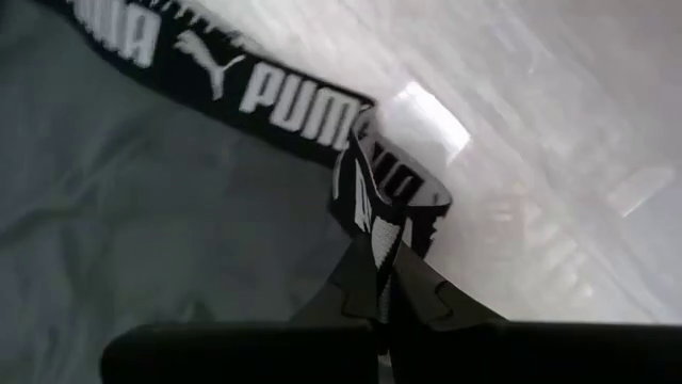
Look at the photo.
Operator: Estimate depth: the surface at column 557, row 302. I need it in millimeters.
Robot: ~157 mm
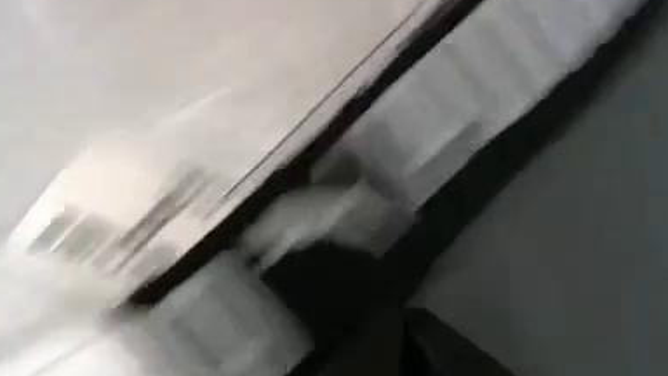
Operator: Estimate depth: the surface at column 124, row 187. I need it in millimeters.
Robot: ~142 mm
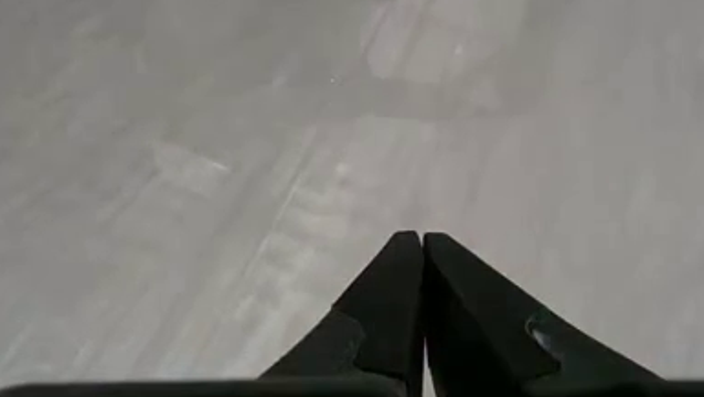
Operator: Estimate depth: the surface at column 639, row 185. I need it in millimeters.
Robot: ~220 mm
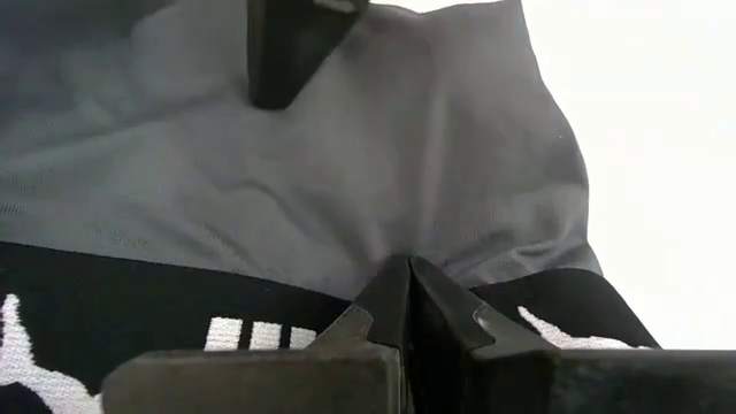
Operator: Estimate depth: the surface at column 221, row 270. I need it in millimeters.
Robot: ~108 mm
